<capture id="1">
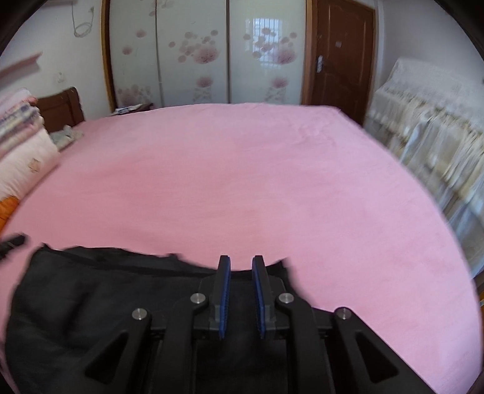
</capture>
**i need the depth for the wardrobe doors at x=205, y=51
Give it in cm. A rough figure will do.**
139

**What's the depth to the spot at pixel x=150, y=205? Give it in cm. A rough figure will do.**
37

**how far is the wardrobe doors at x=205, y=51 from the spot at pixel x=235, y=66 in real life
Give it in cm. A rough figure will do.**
33

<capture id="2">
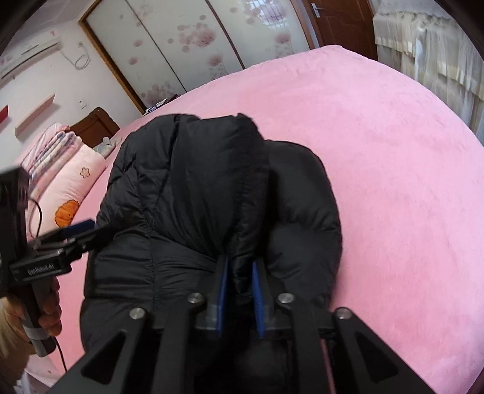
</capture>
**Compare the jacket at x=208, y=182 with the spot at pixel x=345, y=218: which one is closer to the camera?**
jacket at x=208, y=182

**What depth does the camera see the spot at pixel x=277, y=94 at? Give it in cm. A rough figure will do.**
51

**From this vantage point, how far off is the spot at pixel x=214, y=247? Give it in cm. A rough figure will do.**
13

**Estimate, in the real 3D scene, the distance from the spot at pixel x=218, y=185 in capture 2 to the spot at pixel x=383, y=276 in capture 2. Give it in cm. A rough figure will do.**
17

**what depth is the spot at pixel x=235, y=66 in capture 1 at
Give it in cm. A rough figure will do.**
149

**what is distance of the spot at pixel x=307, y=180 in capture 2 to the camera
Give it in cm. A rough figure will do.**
14

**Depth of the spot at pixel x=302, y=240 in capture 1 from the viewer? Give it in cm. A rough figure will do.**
29

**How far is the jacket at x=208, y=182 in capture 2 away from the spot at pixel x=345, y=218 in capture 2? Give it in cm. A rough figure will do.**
16

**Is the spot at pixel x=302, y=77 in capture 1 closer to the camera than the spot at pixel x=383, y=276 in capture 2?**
No.

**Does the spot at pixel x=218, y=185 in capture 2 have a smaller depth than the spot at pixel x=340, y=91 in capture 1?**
Yes.

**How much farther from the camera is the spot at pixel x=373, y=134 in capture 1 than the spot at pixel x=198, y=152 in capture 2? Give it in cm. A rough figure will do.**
112

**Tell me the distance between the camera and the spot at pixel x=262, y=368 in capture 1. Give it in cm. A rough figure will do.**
13

